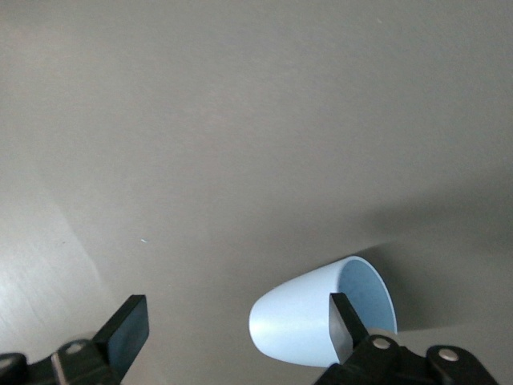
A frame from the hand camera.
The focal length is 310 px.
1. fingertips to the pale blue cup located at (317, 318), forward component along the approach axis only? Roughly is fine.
0.04 meters
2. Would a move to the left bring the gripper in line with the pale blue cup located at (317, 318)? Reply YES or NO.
NO
